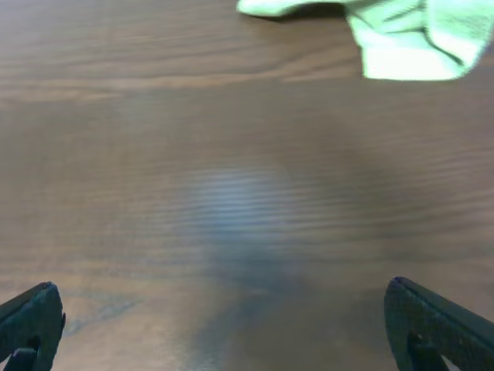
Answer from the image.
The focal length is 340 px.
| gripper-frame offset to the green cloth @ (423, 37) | 17.7 centimeters to the right, 6.8 centimeters up, 24.1 centimeters forward |
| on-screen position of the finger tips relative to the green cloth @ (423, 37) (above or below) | below |
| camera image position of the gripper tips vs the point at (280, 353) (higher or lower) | higher |
